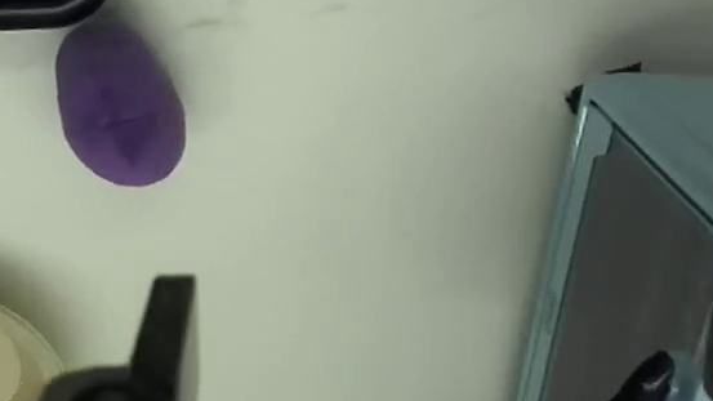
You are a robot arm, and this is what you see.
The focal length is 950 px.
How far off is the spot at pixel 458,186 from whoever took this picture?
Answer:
0.568 meters
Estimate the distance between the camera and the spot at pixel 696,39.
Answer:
0.547 meters
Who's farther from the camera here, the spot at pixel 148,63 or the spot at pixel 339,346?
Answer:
The spot at pixel 339,346
